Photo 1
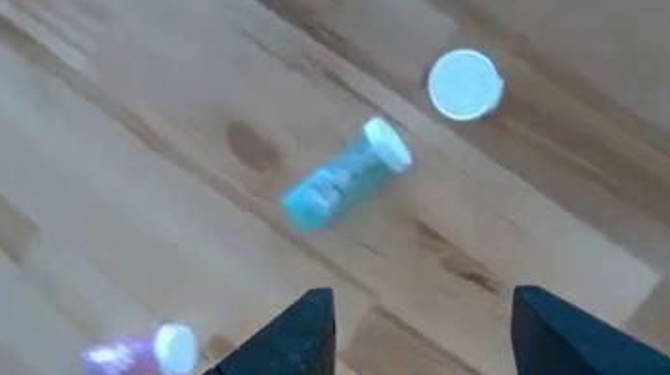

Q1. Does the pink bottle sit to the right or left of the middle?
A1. left

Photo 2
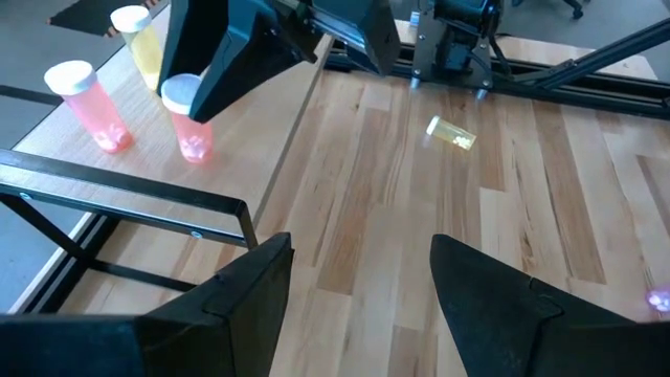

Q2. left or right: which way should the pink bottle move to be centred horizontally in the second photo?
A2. right

